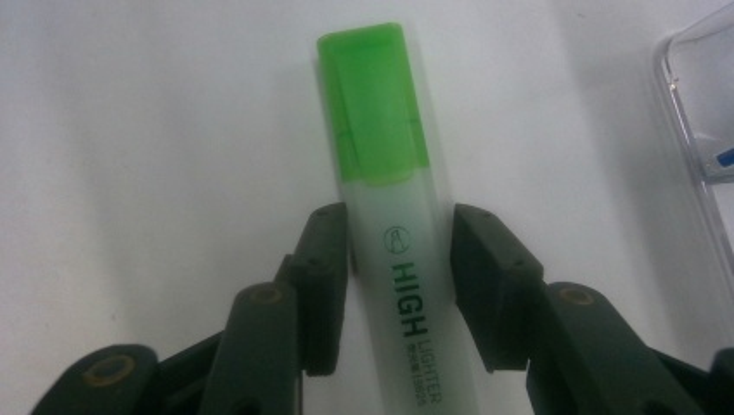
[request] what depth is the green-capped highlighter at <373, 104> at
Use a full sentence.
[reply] The distance from the camera to the green-capped highlighter at <373, 104> comes out to 0.083 m.
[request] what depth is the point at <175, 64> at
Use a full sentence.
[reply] The distance from the camera to the point at <175, 64> comes out to 0.111 m.
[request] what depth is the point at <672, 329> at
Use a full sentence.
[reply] The distance from the camera to the point at <672, 329> comes out to 0.111 m.
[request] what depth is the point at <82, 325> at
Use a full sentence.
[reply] The distance from the camera to the point at <82, 325> comes out to 0.110 m.
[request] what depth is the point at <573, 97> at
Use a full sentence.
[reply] The distance from the camera to the point at <573, 97> comes out to 0.111 m.
